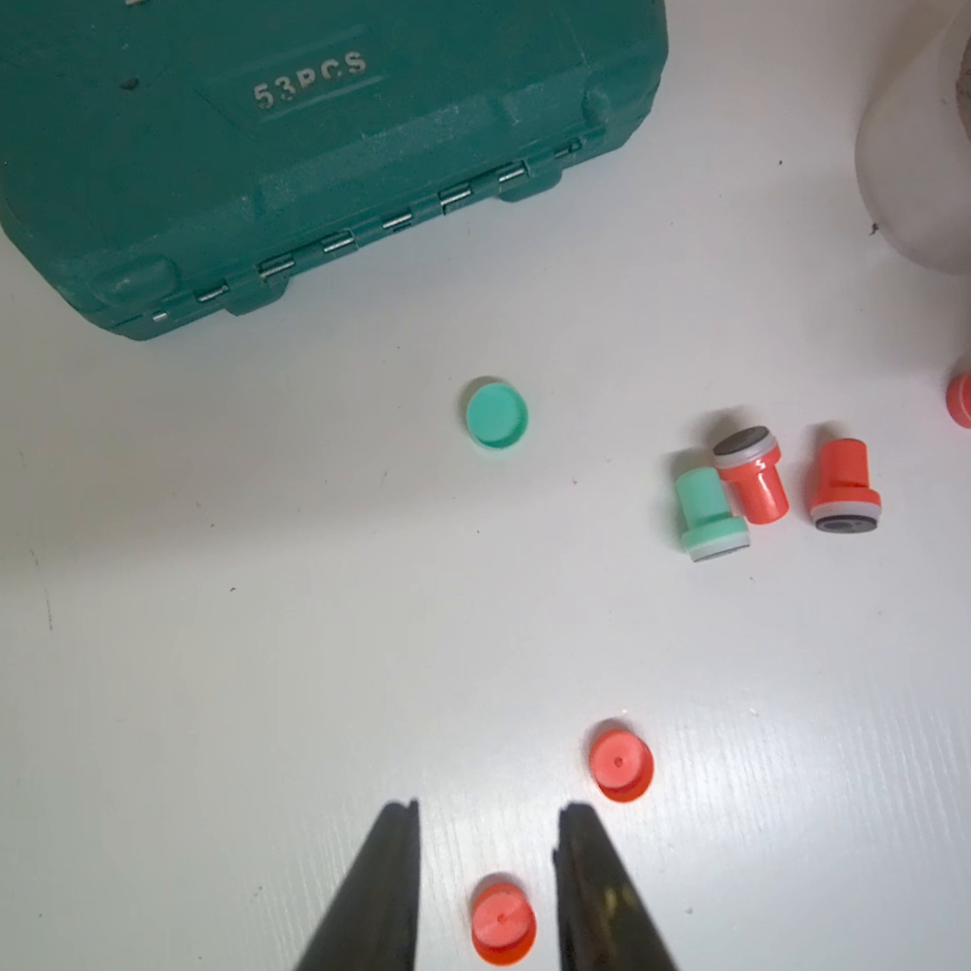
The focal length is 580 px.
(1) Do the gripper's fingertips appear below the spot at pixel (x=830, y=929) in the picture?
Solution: No.
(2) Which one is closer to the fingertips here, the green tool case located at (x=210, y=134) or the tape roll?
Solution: The green tool case.
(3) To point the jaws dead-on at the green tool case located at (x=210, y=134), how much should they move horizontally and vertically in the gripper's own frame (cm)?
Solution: 9.2 cm to the left; 10.4 cm up.
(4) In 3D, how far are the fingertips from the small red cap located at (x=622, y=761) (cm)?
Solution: 16.9 cm.
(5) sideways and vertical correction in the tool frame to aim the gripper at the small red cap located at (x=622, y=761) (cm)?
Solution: 5.6 cm to the right; 11.4 cm down.
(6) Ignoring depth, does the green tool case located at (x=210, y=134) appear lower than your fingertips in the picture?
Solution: No.
